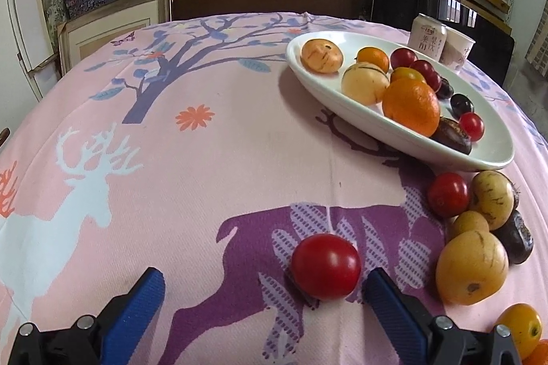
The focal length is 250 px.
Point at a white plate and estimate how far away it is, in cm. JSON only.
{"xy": [349, 41], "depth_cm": 25.6}
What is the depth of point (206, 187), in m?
0.15
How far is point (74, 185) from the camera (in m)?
0.14
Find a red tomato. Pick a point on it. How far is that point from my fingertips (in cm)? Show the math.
Where the fingertips would meet: at (264, 266), depth ~ 13.1 cm
Red tomato: at (325, 263), depth ~ 9.5 cm
Forward = object depth - fingertip depth = 9.5 - 13.1 = -3.6 cm
Right of the fingertips ~ 2.5 cm
Down from the fingertips ~ -1.0 cm
Total distance = sqrt(forward**2 + right**2 + down**2) = sqrt((-3.6)**2 + 2.5**2 + (-1.0)**2) = 4.5 cm
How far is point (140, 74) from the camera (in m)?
0.25
